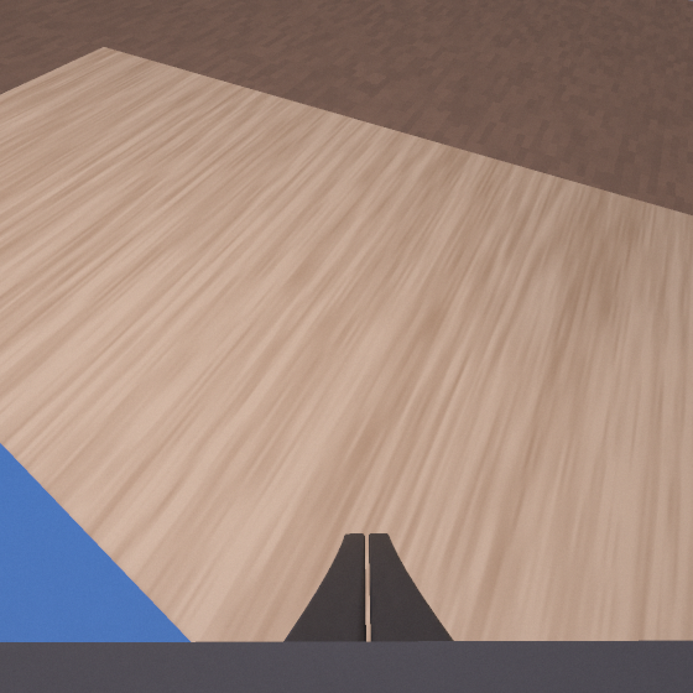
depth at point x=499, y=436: 31.0 cm.
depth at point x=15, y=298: 34.7 cm.
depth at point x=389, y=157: 49.8 cm.
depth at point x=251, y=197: 44.0 cm.
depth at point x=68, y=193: 42.2 cm.
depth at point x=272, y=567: 25.2 cm.
